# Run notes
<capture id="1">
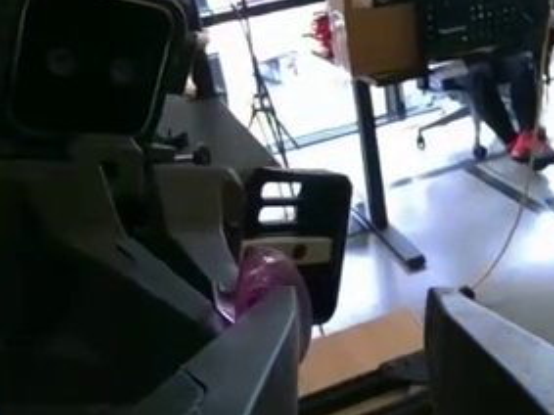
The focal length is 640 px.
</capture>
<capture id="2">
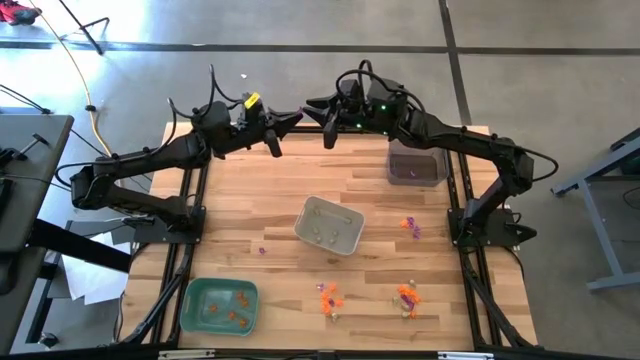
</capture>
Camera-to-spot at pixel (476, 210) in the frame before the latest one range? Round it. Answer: 2.8 m.
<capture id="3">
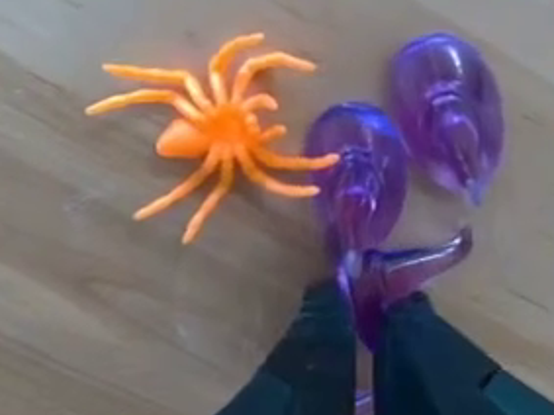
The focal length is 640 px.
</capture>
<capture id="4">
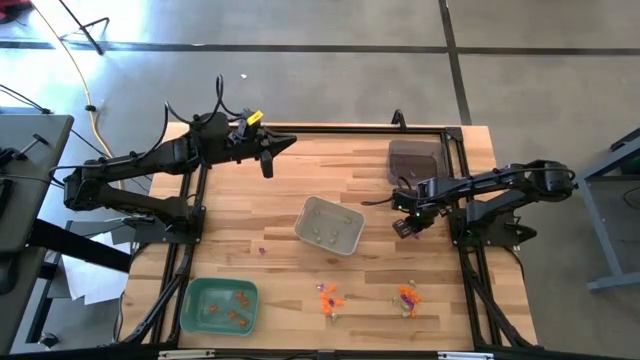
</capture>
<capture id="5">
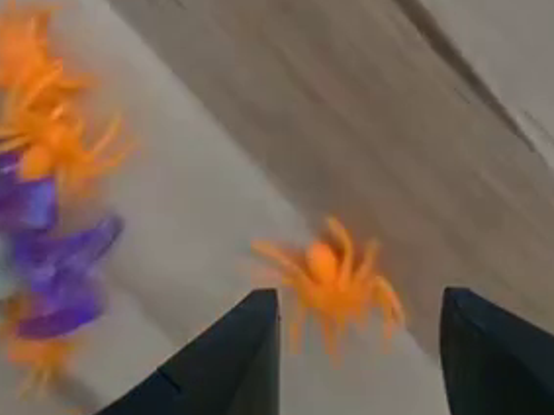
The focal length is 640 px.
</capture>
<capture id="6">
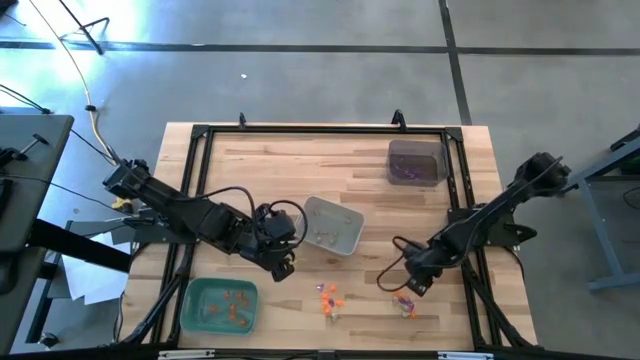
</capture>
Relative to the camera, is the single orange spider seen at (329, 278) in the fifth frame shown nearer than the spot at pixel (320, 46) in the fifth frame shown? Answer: No.
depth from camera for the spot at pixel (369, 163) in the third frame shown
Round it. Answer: 0.1 m.
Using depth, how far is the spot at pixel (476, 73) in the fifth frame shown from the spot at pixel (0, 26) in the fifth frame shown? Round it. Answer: 0.1 m.
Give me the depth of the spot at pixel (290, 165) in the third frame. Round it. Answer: 0.1 m.
